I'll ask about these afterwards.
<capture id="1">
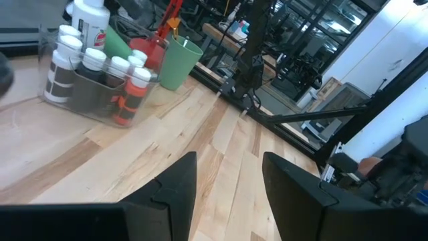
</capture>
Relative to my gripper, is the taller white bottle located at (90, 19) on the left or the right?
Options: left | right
left
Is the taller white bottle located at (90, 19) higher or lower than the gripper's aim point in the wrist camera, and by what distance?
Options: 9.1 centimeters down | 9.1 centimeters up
9.1 centimeters up
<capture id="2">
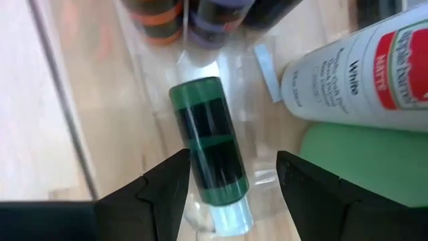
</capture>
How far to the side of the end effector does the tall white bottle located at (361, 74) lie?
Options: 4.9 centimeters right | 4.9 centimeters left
4.9 centimeters right
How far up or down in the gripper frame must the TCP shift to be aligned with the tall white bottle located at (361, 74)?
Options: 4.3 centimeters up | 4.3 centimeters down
4.3 centimeters up
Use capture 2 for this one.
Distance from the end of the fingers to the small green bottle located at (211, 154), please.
1.4 centimeters.
